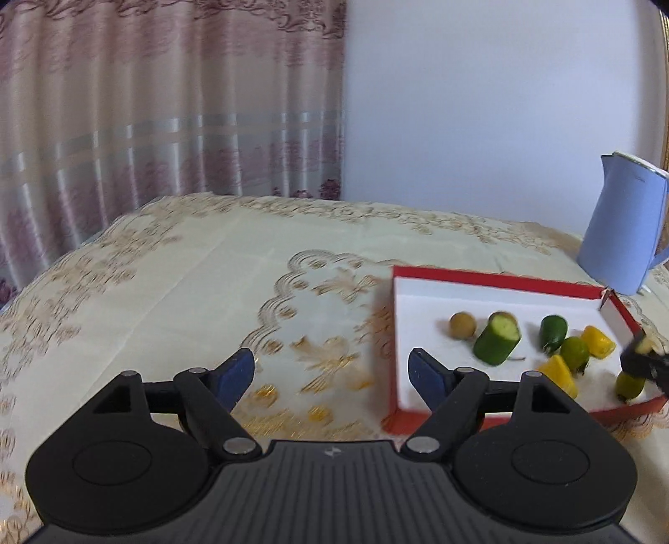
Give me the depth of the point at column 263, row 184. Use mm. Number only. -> 980
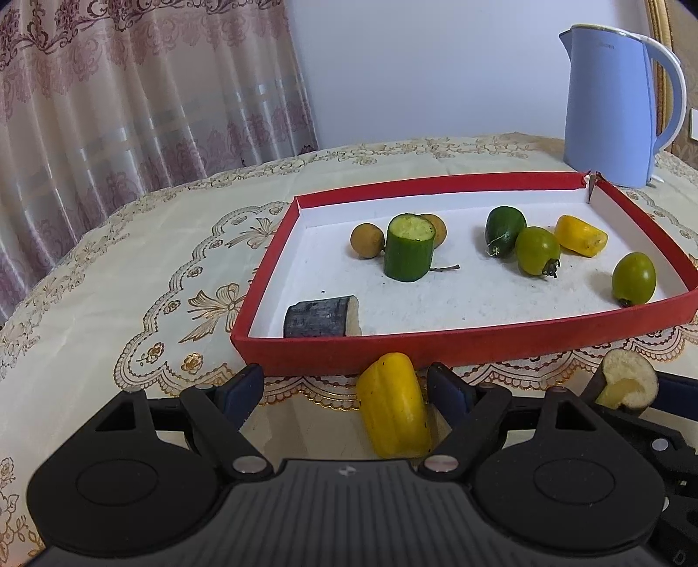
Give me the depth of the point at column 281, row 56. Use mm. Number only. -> 1010
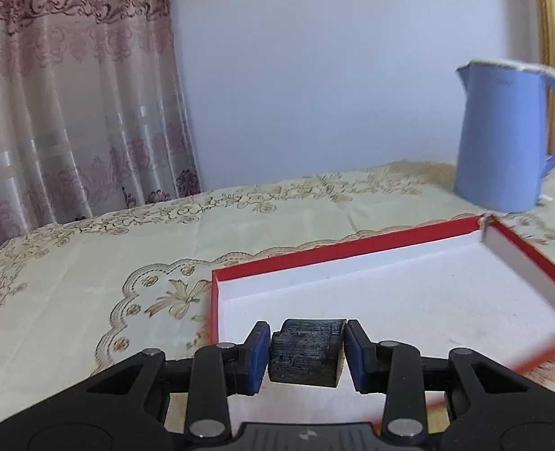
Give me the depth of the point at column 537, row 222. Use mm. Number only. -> 389
